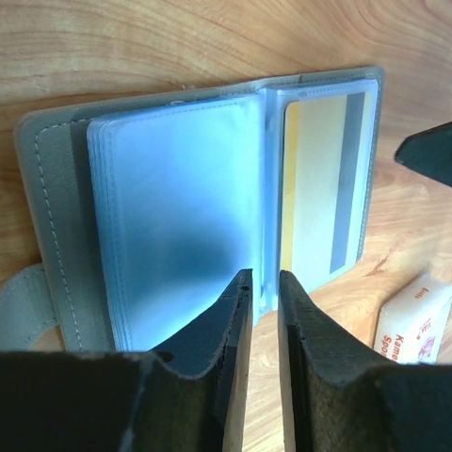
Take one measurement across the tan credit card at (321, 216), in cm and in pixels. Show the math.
Real size: about 8.6 cm
Endpoints: (316, 286), (331, 97)
Size in pixels = sqrt((331 - 316)^2 + (286 - 97)^2) = 190 px
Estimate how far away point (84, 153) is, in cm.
10.2
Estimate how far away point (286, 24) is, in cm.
14.4
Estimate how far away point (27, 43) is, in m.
0.092
